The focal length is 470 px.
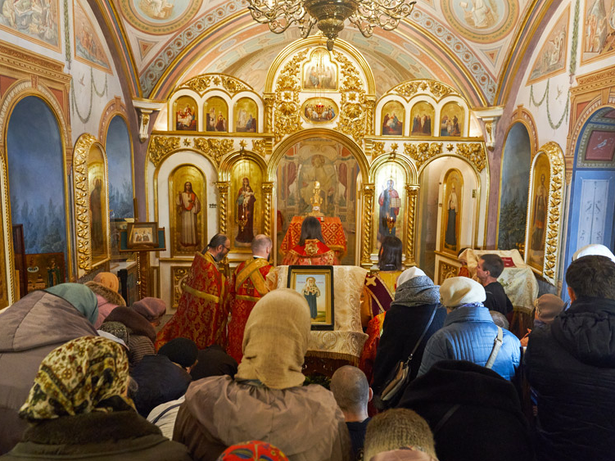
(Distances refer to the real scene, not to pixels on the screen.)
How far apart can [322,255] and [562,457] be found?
440 centimetres

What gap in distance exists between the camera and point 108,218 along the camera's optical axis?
24.7 ft

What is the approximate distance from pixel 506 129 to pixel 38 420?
8.38 metres

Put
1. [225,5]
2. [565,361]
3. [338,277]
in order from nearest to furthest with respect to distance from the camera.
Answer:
[565,361] → [338,277] → [225,5]

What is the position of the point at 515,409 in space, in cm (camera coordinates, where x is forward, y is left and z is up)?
(169, -76, -65)

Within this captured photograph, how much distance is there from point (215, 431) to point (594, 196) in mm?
6482

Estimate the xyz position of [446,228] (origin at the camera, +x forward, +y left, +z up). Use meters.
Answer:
(9.78, -2.93, 0.05)

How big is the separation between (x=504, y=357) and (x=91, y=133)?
6532 millimetres

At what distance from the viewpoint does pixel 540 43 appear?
714 cm

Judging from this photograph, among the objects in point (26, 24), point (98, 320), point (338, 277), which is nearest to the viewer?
point (98, 320)

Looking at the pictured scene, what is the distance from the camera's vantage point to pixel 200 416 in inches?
65.6

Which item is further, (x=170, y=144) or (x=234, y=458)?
(x=170, y=144)

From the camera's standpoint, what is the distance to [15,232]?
5445mm

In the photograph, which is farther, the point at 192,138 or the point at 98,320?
the point at 192,138

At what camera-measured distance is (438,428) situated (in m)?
1.68

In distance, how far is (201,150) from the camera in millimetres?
8862

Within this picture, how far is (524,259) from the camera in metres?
7.50

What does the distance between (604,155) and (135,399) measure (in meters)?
6.52

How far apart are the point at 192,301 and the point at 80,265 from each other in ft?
7.04

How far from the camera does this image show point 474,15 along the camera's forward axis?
7736 millimetres

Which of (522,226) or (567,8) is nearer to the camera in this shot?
(567,8)

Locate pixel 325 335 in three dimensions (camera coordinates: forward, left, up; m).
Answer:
(4.36, -0.17, -0.97)

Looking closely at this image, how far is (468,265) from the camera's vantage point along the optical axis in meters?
5.56
